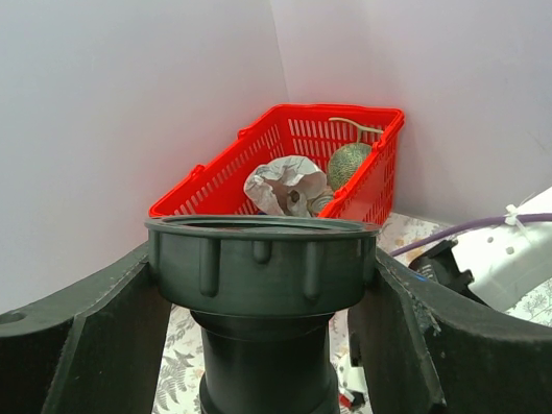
1. i need the depth for the spot at pixel [441, 81]
(1) 42.3 cm
(2) 74.7 cm
(3) 24.0 cm
2
2. Need the farther of the spot at pixel [523, 69] and the spot at pixel [477, 323] from the camera.
(1) the spot at pixel [523, 69]
(2) the spot at pixel [477, 323]
1
3. Tell me which of the spot at pixel [136, 43] and the spot at pixel [310, 387] sits nearer to the lens.
(1) the spot at pixel [310, 387]
(2) the spot at pixel [136, 43]
1
4. How far does the spot at pixel [477, 323] sit from the spot at pixel [441, 81]?
(1) 35.4 cm
(2) 166.1 cm
(3) 359.7 cm
(4) 76.7 cm
4
